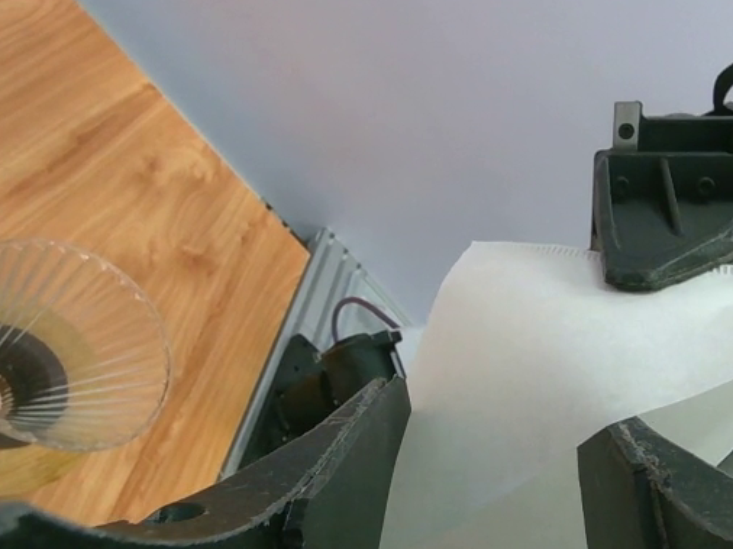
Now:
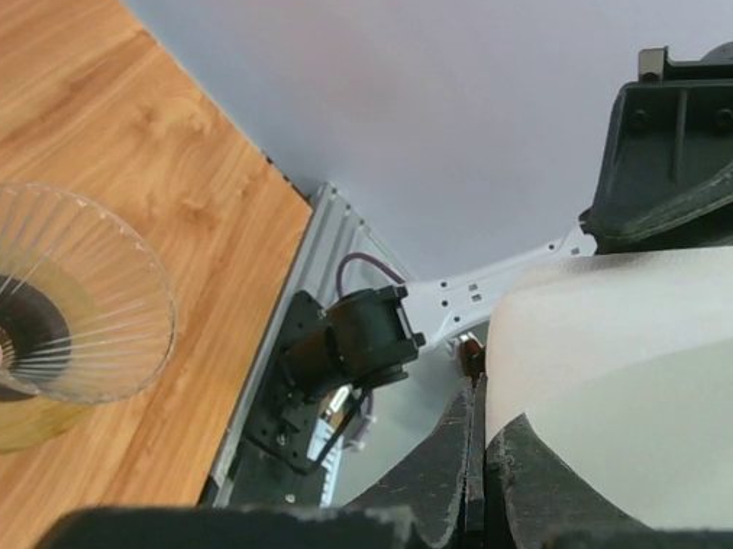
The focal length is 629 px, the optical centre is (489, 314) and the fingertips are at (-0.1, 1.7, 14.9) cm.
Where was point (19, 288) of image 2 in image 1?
[21, 338]
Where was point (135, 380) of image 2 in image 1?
[129, 427]
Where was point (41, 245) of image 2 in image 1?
[43, 296]
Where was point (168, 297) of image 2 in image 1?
[164, 345]
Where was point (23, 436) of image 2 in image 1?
[19, 483]
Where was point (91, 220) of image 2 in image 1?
[93, 273]
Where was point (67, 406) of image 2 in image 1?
[62, 453]
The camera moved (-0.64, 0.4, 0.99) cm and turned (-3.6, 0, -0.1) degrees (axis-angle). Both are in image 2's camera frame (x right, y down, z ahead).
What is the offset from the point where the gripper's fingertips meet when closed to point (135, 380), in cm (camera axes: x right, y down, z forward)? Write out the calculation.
In image 1: (129, 427)
Lens distortion: small
Corrected for the turn = (129, 427) rotated by (3.6, 0, 0.1) degrees = (132, 386)
Disparity in y = 386 - 380 = 6 px, too small to triangulate
Depth ≈ 27.1 cm
Right of the camera ≈ -15.4 cm
Down from the camera ≈ 2.9 cm
From the fingertips = (right, down, depth) - fingertips = (-15.4, 2.9, 27.1) - (-0.1, 1.7, 14.9) = (-15.3, 1.2, 12.2) cm
Between the fingers? no
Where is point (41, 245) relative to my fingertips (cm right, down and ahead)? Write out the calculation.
In image 1: (43, 296)
Lens distortion: small
Corrected for the turn = (43, 296) rotated by (3.6, 0, 0.1) degrees = (41, 256)
Disparity in y = 256 - 245 = 11 px
Pixels from centre = 256 - 314 = -58 px
Depth = (focal length · move down - pixels from centre · move ahead) / disparity = (629 · 0.4 - (-58) · 0.99) / 11 = (251.6 - (-57.42)) / 11 = 309.02 / 11 = 28.1 cm
Right of the camera ≈ -20.3 cm
Down from the camera ≈ -3.1 cm
From the fingertips = (right, down, depth) - fingertips = (-20.3, -3.1, 28.1) - (-0.1, 1.7, 14.9) = (-20.2, -4.8, 13.2) cm
Between the fingers? no
